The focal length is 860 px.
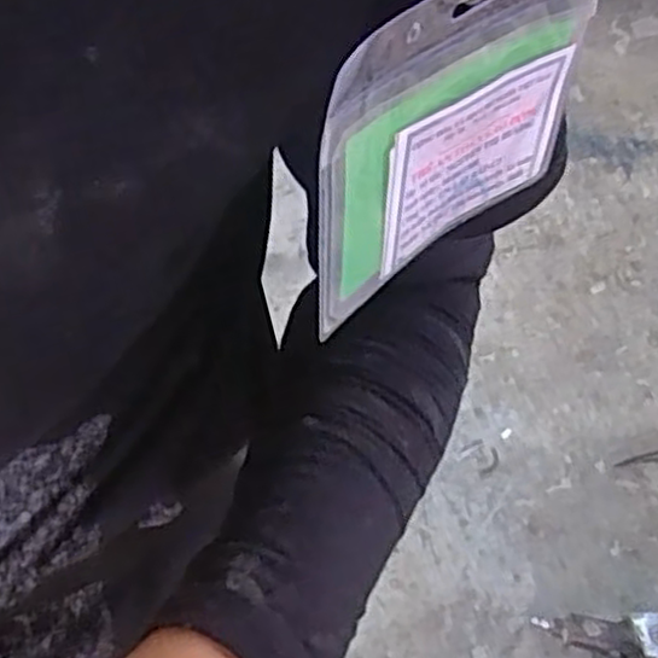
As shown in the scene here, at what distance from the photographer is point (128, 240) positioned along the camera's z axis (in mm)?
196

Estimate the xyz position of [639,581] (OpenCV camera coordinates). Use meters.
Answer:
(0.460, 0.371, 1.305)

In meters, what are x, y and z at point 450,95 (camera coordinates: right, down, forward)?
(0.030, -0.057, 0.206)

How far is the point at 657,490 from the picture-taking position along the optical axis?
4.571 feet

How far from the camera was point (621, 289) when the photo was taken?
62.47 inches

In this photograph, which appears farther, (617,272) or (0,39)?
(617,272)

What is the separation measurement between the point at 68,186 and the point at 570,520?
129.6cm

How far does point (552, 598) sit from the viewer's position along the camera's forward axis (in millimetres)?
1292

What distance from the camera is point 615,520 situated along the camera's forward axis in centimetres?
135.7

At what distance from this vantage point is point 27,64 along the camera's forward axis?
172mm

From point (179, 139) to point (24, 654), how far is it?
0.865 ft

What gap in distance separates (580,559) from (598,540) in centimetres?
4.4

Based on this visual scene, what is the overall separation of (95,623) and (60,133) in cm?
26.4

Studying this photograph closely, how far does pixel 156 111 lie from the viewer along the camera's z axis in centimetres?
18.6

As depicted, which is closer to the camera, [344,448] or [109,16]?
[109,16]

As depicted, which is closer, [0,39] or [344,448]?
[0,39]

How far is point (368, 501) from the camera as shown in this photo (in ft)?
0.860

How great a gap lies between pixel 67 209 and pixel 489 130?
0.114 meters

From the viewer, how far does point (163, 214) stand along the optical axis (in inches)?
7.73

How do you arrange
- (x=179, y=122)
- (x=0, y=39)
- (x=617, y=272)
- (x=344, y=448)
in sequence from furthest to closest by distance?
1. (x=617, y=272)
2. (x=344, y=448)
3. (x=179, y=122)
4. (x=0, y=39)

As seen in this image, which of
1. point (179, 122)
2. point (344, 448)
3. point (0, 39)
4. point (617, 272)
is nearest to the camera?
point (0, 39)

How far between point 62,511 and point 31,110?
19.2cm

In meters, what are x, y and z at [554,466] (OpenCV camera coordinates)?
(0.366, 0.220, 1.410)
